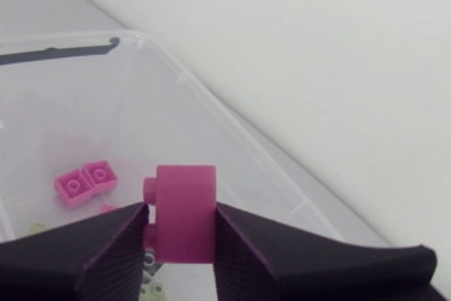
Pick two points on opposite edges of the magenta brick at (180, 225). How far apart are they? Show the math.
Actual size ≈ 3.3 cm
Endpoints: (180, 165), (180, 263)
Apparent size = 263 - 165 = 98 px
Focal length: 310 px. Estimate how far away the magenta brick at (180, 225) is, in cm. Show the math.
Distance from the camera = focal length × actual size / apparent size = 310 × 3.3 / 98 = 10.4 cm
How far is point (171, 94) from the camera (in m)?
0.270
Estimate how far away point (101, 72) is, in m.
0.285
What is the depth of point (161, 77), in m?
0.276
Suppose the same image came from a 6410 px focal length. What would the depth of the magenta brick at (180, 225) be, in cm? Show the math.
Distance from the camera = focal length × actual size / apparent size = 6410 × 3.3 / 98 = 215.8 cm
